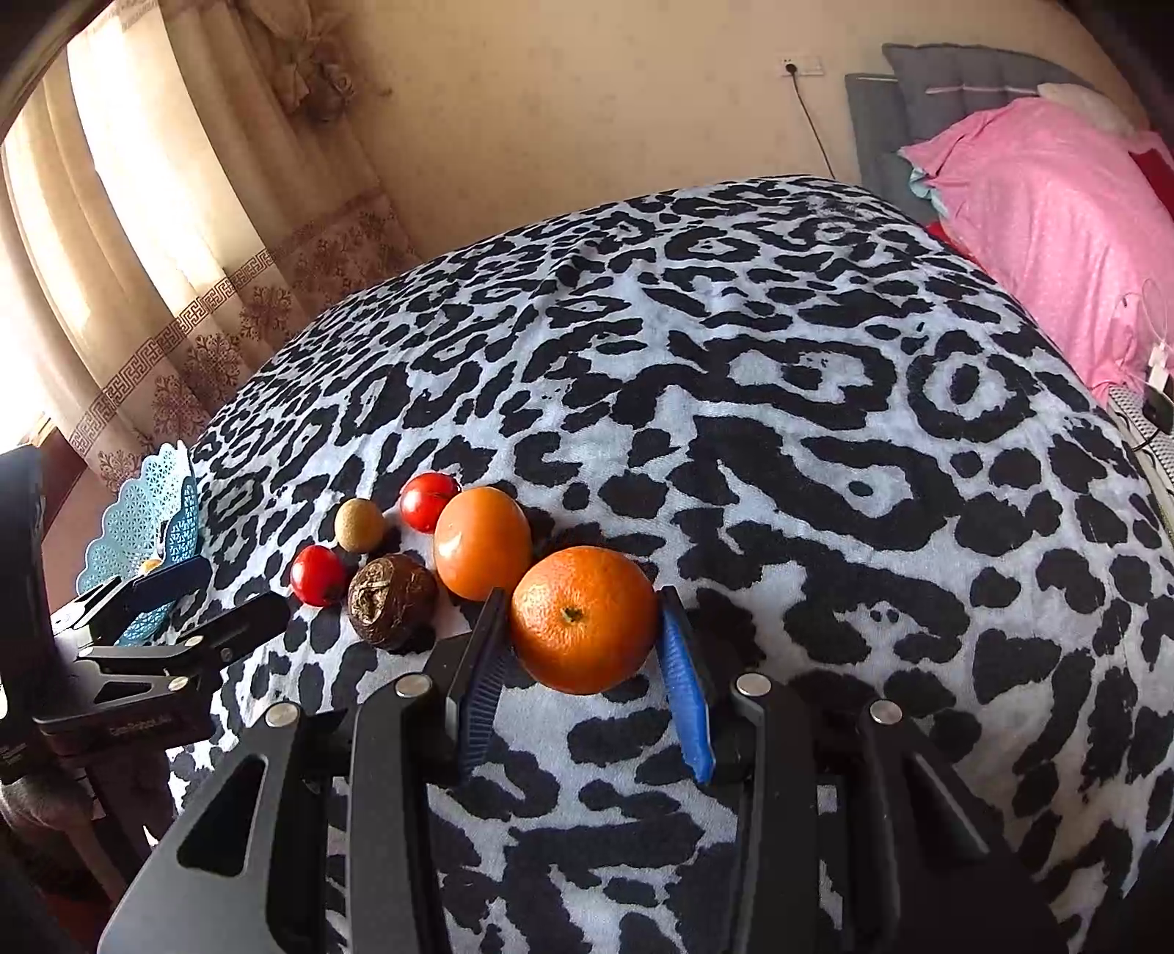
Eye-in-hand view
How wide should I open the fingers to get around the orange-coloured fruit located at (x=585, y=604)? Around 36 millimeters
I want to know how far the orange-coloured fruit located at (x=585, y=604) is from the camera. Around 102 millimeters
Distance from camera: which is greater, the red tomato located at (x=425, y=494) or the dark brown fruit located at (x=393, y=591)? The red tomato
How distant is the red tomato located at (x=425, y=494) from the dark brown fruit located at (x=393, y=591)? Around 46 millimeters
